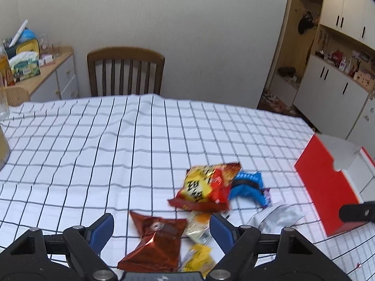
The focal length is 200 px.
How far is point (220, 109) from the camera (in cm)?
55.5
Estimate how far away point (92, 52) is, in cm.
90.2
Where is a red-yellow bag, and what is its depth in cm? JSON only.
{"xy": [206, 187], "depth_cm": 26.8}
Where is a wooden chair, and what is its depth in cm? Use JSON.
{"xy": [125, 71], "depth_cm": 102.6}
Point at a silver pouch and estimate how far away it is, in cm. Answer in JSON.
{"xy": [274, 219], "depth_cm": 28.6}
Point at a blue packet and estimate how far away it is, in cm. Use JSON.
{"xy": [246, 188], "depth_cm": 31.1}
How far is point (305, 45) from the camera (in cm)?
185.6
